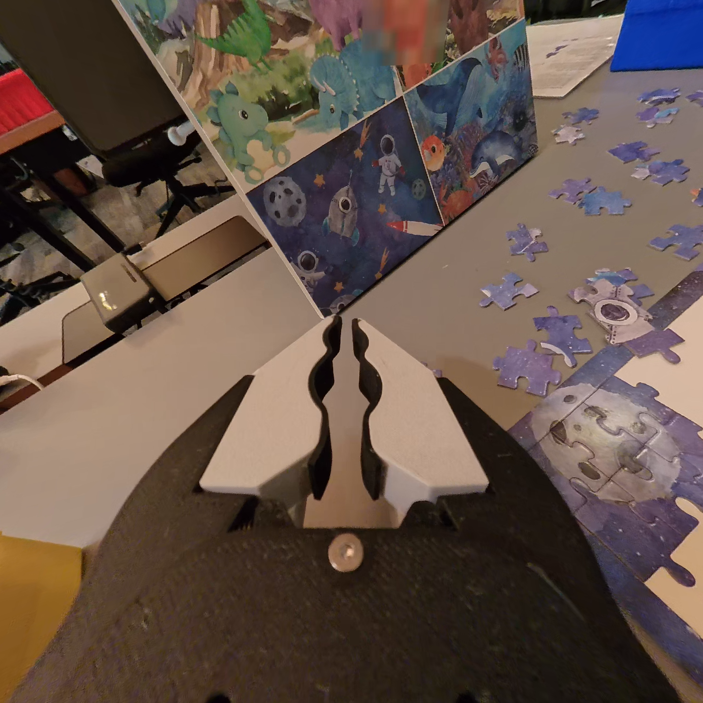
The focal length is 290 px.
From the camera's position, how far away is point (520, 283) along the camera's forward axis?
23.2 cm

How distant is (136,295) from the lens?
316 mm

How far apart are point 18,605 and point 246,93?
11.91 inches

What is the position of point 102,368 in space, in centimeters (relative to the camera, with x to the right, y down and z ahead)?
(-24.8, 1.7, 29.4)

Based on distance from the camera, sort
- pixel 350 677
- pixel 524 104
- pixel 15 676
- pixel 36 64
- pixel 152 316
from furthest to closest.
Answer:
1. pixel 152 316
2. pixel 524 104
3. pixel 36 64
4. pixel 15 676
5. pixel 350 677

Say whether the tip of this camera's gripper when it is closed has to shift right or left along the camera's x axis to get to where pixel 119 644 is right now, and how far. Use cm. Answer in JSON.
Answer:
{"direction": "left", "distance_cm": 3.2}

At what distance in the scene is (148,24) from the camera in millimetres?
152

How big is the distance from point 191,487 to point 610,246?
0.311 m

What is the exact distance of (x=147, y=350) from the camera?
11.57 inches

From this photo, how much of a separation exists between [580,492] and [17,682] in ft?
0.905

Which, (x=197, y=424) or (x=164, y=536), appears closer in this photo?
(x=164, y=536)

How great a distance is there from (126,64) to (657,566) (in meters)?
0.372

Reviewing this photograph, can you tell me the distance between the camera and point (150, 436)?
0.233 meters

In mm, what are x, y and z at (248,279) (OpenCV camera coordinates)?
(-113, -78, 321)

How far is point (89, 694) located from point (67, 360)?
15.35 inches

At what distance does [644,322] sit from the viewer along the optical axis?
18.8 cm

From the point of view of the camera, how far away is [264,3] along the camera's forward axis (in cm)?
17.3

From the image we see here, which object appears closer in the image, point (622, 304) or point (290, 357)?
point (290, 357)

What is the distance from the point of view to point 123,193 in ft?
8.874

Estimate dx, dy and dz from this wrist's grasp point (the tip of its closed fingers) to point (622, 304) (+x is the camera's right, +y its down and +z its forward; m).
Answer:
(0.183, -0.017, 0.047)

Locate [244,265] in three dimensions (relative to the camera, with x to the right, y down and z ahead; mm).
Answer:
(-122, -99, 338)

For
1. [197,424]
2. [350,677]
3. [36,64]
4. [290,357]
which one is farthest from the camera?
[36,64]

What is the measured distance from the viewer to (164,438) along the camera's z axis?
0.229m

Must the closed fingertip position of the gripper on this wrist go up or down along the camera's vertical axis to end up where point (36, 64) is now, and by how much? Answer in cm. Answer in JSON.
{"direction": "up", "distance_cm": 13.8}

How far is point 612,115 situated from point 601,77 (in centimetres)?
11.4

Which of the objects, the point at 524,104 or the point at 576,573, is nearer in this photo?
the point at 576,573

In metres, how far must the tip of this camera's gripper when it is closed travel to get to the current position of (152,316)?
0.309
